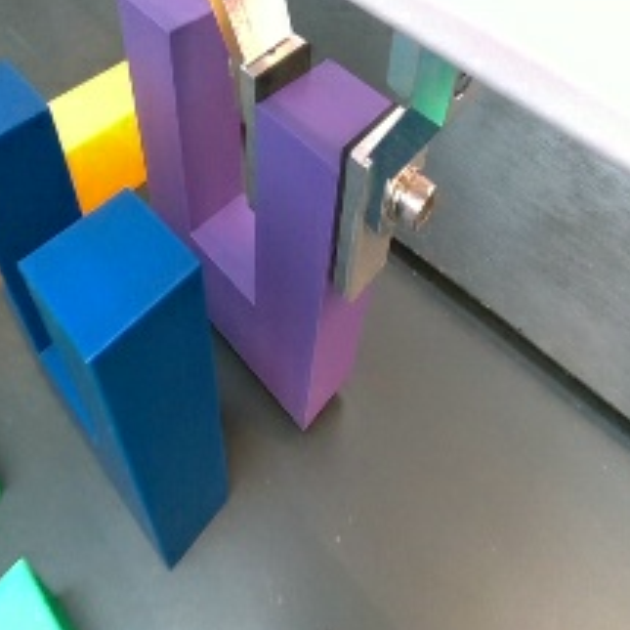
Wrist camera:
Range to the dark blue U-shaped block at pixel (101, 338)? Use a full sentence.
The camera sees the dark blue U-shaped block at pixel (101, 338) at a depth of 9.2 cm.
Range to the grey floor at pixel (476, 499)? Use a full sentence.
The camera sees the grey floor at pixel (476, 499) at a depth of 19.2 cm.
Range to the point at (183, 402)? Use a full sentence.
The camera sees the point at (183, 402) at a depth of 12.4 cm.
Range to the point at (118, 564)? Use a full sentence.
The camera sees the point at (118, 564) at a depth of 16.5 cm.
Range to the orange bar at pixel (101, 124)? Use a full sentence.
The camera sees the orange bar at pixel (101, 124) at a depth of 23.7 cm.
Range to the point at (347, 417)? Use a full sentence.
The camera sees the point at (347, 417) at a depth of 20.6 cm.
